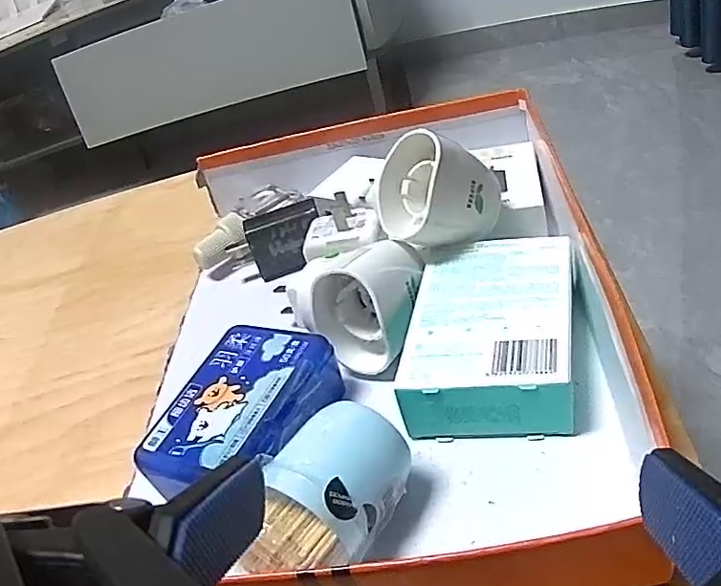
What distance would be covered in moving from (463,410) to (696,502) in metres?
0.210

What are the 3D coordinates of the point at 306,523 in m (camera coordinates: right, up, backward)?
(-0.021, -0.085, -0.256)

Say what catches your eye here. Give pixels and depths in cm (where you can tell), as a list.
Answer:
- teal box (493, 334): 31.3 cm
- orange-rimmed tray (613, 399)
- light-blue toothpick jar (340, 487): 25.9 cm
- blue tin (246, 402): 31.5 cm

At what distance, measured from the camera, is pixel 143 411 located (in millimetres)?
366

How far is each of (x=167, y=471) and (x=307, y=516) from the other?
2.96 inches

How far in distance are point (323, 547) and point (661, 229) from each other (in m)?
0.907

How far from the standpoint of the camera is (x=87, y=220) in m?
0.591

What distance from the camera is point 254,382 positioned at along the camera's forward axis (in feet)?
1.067

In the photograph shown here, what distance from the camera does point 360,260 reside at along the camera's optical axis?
0.352 m

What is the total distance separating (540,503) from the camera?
27.6 cm

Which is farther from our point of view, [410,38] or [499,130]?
[410,38]

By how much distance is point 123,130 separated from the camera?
4.603 feet

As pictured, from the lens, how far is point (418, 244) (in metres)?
0.370

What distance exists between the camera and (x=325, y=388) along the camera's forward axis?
0.335m

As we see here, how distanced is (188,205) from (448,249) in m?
0.263

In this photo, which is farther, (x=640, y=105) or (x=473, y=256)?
(x=640, y=105)

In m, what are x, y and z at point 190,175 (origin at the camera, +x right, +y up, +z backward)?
(-0.147, 0.100, -0.599)

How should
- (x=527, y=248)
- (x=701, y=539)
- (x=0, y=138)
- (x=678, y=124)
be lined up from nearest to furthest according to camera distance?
(x=701, y=539) → (x=527, y=248) → (x=678, y=124) → (x=0, y=138)
